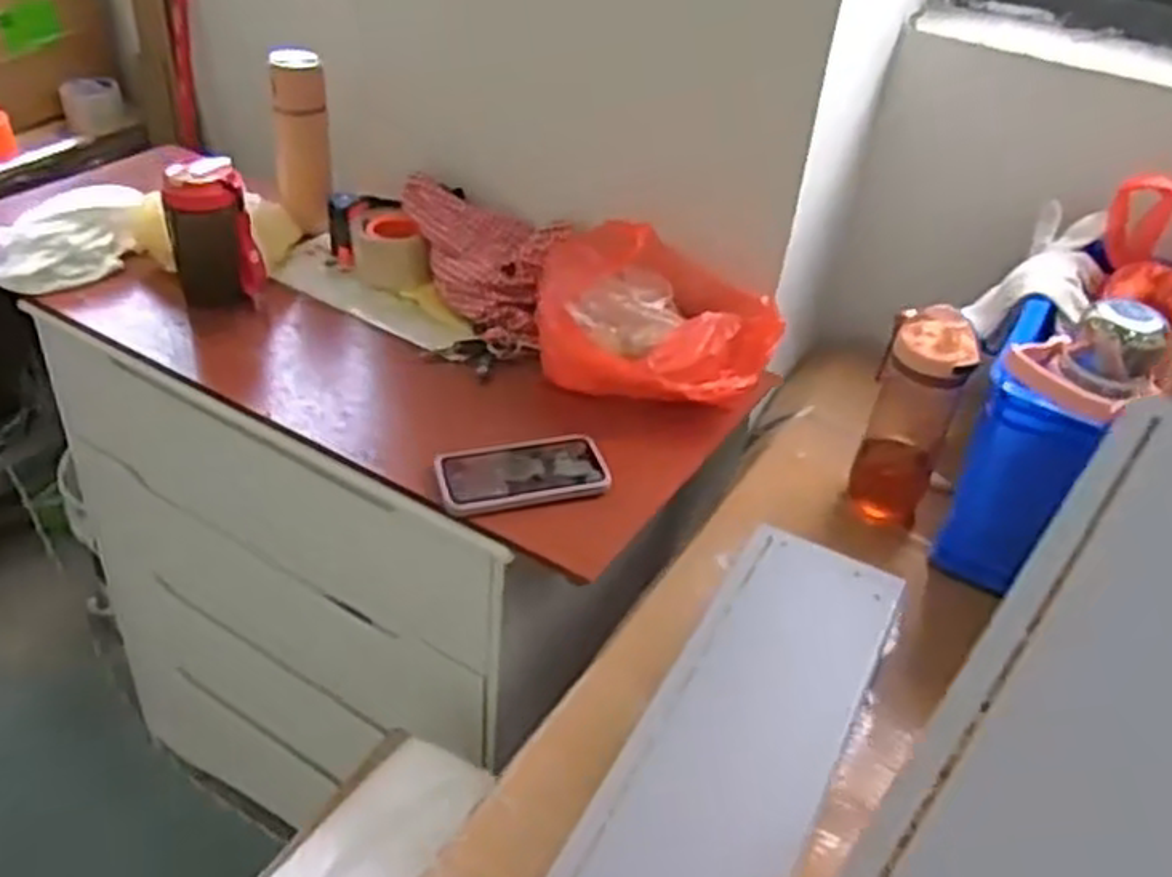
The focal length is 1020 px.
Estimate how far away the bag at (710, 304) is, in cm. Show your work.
Opposite edges: (536, 321), (784, 321)
Actual size parallel to the image plane ≈ 26.1 cm
Size in the image = 784 - 536 = 248 px
Distance from the camera = focal length · actual size / size in the image = 1020 · 26.1 / 248 = 107.3 cm
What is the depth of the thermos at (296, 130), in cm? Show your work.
Opposite edges: (294, 48), (308, 235)
Actual size parallel to the image plane ≈ 23.7 cm
Size in the image = √((308 - 294)² + (235 - 48)²) = 188 px
Distance from the camera = focal length · actual size / size in the image = 1020 · 23.7 / 188 = 128.6 cm
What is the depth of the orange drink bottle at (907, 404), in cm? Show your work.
Opposite edges: (948, 306), (880, 525)
Actual size parallel to the image plane ≈ 22.4 cm
Size in the image = √((948 - 880)² + (525 - 306)²) = 229 px
Distance from the camera = focal length · actual size / size in the image = 1020 · 22.4 / 229 = 99.8 cm
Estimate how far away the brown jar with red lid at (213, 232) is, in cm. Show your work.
Opposite edges: (191, 159), (230, 306)
Actual size parallel to the image plane ≈ 17.4 cm
Size in the image = √((230 - 191)² + (306 - 159)²) = 152 px
Distance from the camera = focal length · actual size / size in the image = 1020 · 17.4 / 152 = 116.8 cm
